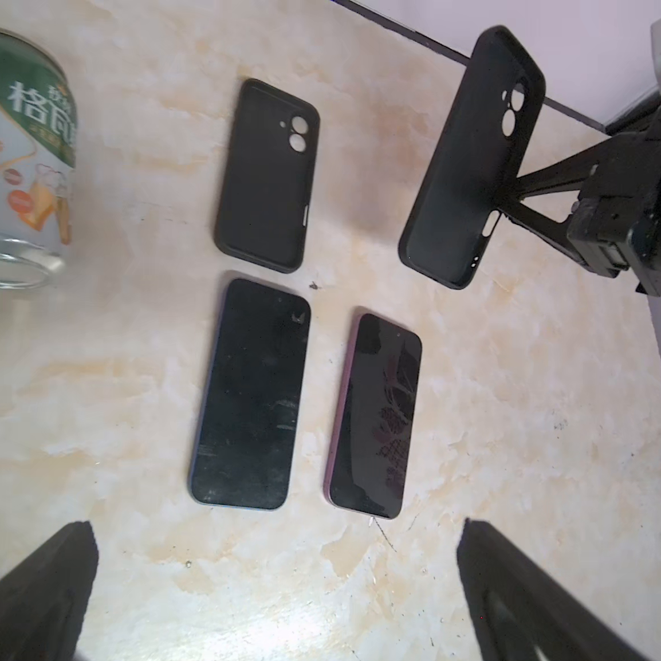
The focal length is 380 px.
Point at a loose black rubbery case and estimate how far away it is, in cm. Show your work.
Location: (267, 178)
Edges: (224, 168), (312, 184)
Size in pixels = √((312 − 224)² + (184 − 168)²) = 89 px
True size ≈ 7.7 cm
Depth = focal length × true size ÷ size in pixels = 380 × 7.7 ÷ 89 = 32.9 cm
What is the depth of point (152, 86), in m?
0.292
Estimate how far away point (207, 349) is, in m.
0.272
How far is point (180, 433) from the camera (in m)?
0.254
